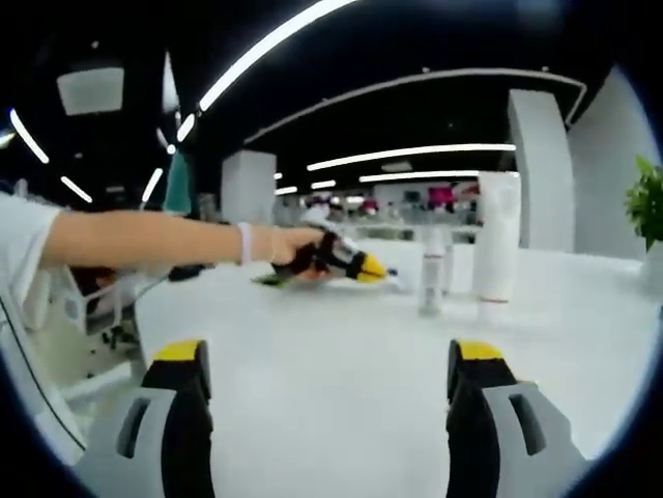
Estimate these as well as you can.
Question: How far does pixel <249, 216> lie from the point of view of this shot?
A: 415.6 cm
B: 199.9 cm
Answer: A

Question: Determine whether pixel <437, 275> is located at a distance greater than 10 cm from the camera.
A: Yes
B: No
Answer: A

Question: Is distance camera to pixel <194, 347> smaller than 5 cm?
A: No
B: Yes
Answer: A

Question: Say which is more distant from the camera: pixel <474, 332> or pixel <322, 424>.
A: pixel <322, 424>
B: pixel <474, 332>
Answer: B

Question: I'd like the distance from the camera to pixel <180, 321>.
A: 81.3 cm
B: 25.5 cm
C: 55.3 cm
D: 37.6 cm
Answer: B

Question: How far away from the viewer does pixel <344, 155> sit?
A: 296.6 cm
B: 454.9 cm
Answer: B

